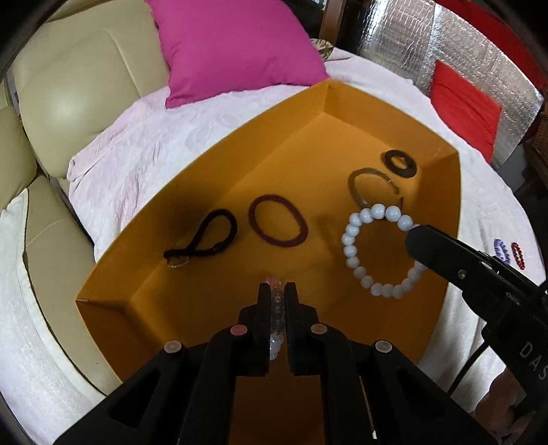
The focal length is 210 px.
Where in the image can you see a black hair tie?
(205, 236)

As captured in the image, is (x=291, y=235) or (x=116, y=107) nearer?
(x=291, y=235)

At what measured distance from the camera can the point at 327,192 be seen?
0.630ft

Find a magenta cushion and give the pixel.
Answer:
[232,44]

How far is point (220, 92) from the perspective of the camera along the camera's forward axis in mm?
306

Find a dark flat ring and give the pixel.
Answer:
(398,164)

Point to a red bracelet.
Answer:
[518,254]

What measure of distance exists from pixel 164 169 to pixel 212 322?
0.566ft

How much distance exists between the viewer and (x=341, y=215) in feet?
0.59

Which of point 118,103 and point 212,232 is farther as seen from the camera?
point 118,103

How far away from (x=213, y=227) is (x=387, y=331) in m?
0.16

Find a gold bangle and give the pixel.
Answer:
(371, 187)

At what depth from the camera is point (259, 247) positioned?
0.17 metres

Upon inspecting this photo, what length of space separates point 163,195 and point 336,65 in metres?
0.61

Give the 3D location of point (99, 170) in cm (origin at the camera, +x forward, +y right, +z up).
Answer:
(22.1, -25.6, 9.5)

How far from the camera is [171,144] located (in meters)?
0.23

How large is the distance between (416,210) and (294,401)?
0.21 metres

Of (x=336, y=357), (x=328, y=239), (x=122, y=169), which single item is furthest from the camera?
(x=122, y=169)

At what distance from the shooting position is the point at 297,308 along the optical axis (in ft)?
0.28

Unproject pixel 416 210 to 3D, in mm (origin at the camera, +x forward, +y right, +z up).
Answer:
(186, 152, 27)

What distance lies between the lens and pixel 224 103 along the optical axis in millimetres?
289

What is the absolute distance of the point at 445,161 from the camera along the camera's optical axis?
0.18 meters

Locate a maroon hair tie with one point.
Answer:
(278, 220)
